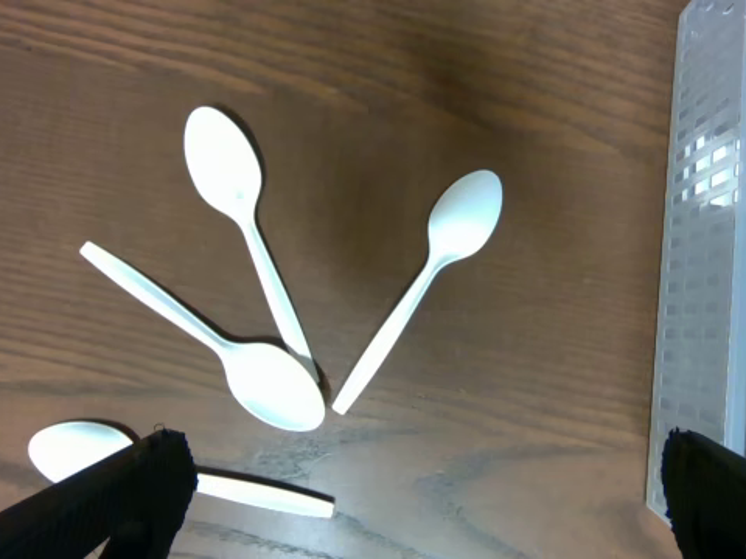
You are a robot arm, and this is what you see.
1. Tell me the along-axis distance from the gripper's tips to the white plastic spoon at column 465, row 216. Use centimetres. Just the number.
21.8
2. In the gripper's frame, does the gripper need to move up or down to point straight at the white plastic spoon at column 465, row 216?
down
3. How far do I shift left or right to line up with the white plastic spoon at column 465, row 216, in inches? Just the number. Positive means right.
1.0
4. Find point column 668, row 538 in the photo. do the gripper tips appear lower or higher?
Higher.
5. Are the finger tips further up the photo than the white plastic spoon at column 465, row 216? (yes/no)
No.
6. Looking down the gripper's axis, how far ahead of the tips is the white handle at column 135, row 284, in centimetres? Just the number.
18.4
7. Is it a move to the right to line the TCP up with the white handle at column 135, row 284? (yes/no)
No.
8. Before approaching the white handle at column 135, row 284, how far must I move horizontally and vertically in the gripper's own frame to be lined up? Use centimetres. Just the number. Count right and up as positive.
[-16.2, -5.6]
